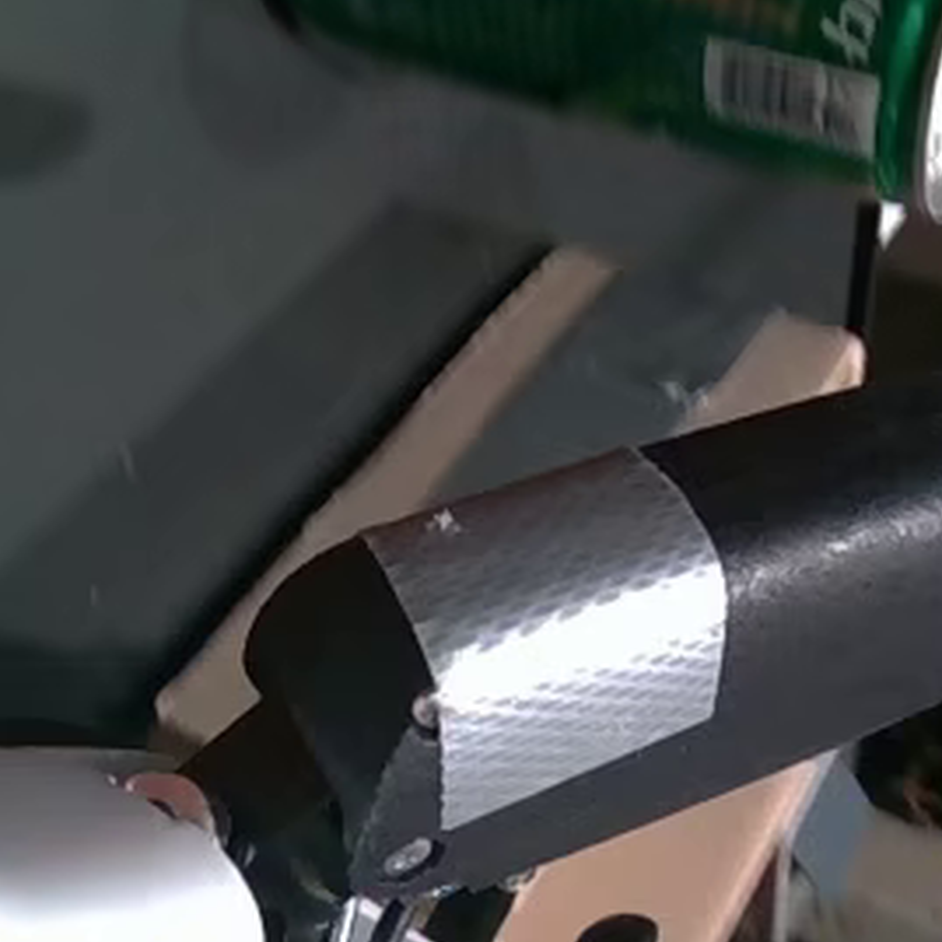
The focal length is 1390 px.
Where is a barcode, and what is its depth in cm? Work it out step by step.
Location: (772, 92)
Endpoints: (706, 75), (876, 118)
Size in the image = √((876 - 706)² + (118 - 75)²) = 175 px
True size ≈ 2.8 cm
Depth = focal length · true size / size in the image = 1390 · 2.8 / 175 = 22.2 cm
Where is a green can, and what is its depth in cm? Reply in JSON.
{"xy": [817, 8], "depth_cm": 20.6}
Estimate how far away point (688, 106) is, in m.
0.23
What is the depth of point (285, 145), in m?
0.28
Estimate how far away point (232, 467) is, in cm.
30.7
